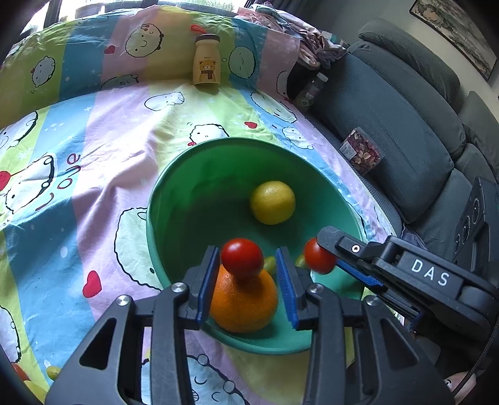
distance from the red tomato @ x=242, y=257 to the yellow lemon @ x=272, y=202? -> Around 10.6 centimetres
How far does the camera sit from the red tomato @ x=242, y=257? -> Around 11.0 centimetres
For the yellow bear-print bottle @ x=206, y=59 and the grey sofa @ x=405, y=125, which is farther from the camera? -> The grey sofa
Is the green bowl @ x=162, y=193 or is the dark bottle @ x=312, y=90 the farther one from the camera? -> The dark bottle
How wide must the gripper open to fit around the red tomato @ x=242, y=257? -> Around 2.8 centimetres
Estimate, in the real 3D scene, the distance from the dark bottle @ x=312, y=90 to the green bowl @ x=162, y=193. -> Around 62.4 centimetres
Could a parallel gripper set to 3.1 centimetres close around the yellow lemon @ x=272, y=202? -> No
